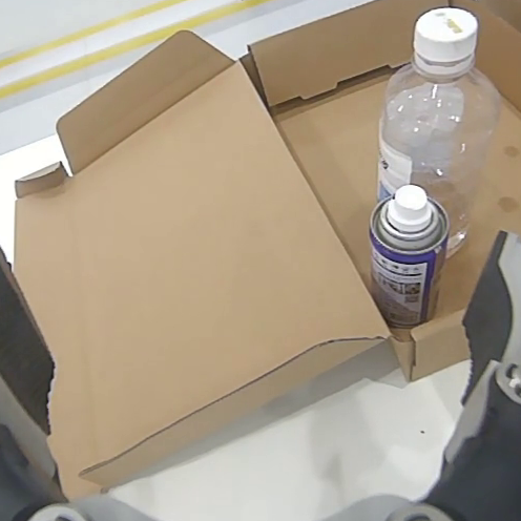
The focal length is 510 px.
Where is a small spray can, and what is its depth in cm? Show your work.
Location: (405, 262)
Endpoints: (370, 250), (443, 263)
Span in pixels = sqrt((443 - 370)**2 + (263 - 250)**2) = 74 px
True span ~ 4.2 cm
Distance from the camera = focal length * true span / span in pixels = 510 * 4.2 / 74 = 28.9 cm
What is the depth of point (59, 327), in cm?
40.2
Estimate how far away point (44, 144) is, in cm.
56.9
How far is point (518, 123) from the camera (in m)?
0.434
